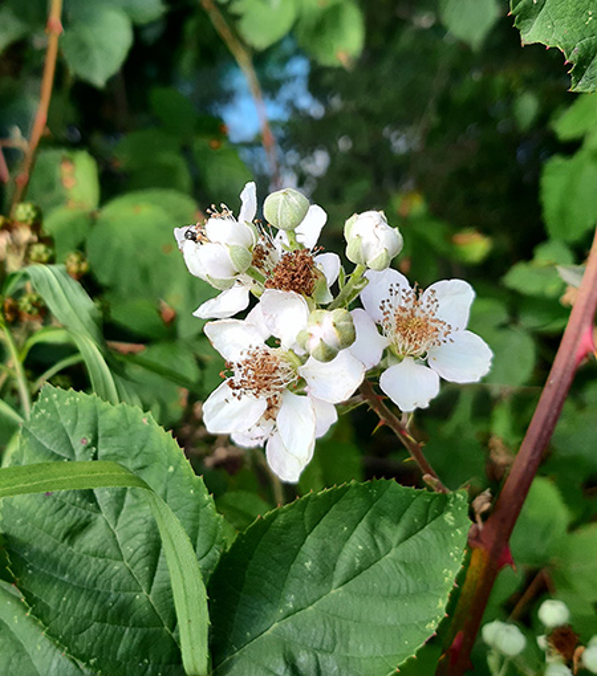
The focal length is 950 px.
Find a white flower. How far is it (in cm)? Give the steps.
Pixel: (276, 385)
Edge pixels: (264, 292), (295, 481)
Size in pixels = sqrt((295 - 264)^2 + (481 - 292)^2) = 192 px
True size ≈ 3.6 cm
Distance from the camera = focal length * true size / size in pixels = 950 * 3.6 / 192 = 17.8 cm
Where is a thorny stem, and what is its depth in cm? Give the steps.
Pixel: (402, 436)
Edge pixels: (362, 382), (445, 492)
Size in pixels = sqrt((445 - 362)^2 + (492 - 382)^2) = 138 px
True size ≈ 2.6 cm
Distance from the camera = focal length * true size / size in pixels = 950 * 2.6 / 138 = 17.9 cm
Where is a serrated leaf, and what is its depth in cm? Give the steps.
Pixel: (96, 41)
Edge pixels: (89, 82), (104, 4)
Size in pixels = sqrt((104 - 89)^2 + (82 - 4)^2) = 79 px
True size ≈ 2.7 cm
Distance from the camera = focal length * true size / size in pixels = 950 * 2.7 / 79 = 32.5 cm
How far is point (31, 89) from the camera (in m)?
0.38
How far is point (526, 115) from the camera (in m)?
0.44
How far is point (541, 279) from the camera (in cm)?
33.5
